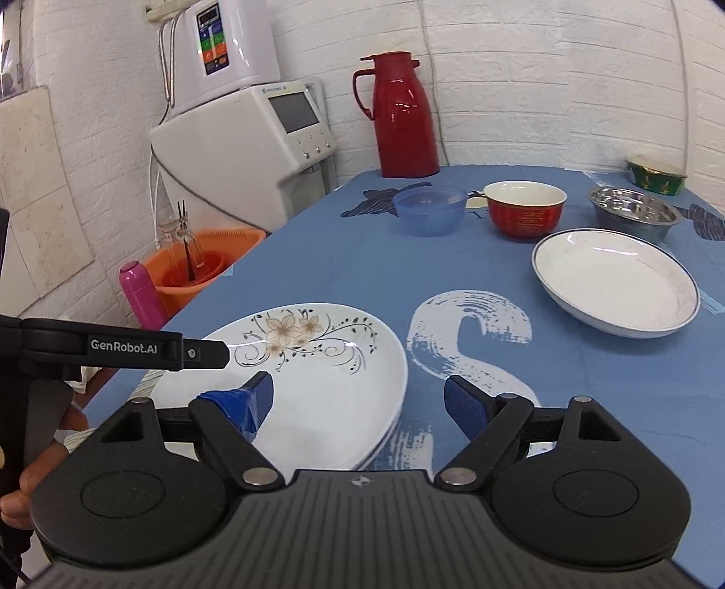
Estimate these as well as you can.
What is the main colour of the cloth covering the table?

Blue

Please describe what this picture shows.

The picture shows a gripper in front of a covered table that holds plates, several bowls and a tall jug, with white appliances standing beside a brick wall.

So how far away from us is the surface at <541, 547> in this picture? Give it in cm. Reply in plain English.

Maybe 3.5 cm.

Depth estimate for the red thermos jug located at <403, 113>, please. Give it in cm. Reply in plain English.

64.6 cm or so.

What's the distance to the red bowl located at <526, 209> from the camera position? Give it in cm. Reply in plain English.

33.1 cm.

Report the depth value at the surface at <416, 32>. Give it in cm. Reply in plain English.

Looks like 60.8 cm.

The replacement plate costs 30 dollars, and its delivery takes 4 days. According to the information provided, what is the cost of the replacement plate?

The replacement plate costs 30 dollars.

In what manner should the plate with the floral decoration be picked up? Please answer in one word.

Gently

